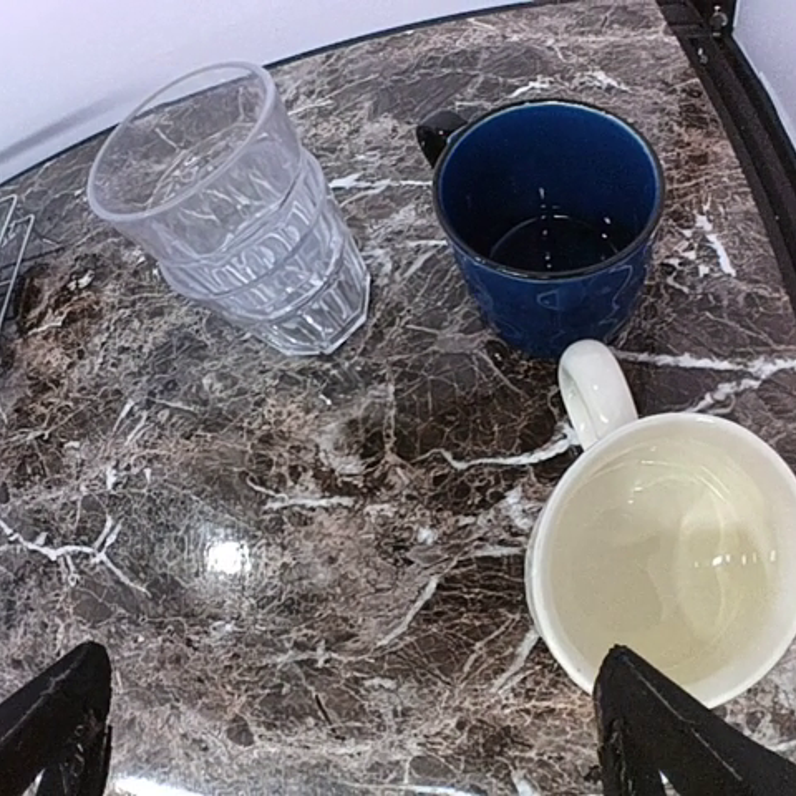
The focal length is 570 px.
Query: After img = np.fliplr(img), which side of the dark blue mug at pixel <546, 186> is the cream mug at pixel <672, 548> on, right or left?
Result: Left
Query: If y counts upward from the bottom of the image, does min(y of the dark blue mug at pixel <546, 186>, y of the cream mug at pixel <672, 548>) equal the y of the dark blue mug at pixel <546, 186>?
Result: No
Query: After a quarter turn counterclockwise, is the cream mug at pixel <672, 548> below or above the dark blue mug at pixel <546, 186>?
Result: Above
